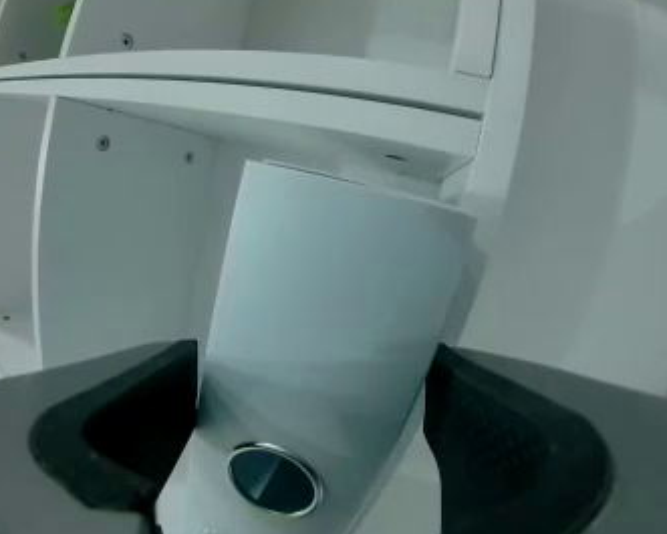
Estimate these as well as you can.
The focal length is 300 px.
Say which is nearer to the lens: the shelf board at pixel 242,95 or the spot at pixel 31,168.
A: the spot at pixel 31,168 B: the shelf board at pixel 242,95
B
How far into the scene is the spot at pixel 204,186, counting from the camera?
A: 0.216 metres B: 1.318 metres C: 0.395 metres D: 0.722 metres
C
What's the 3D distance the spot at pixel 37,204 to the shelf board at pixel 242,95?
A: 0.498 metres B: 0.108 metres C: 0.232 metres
C
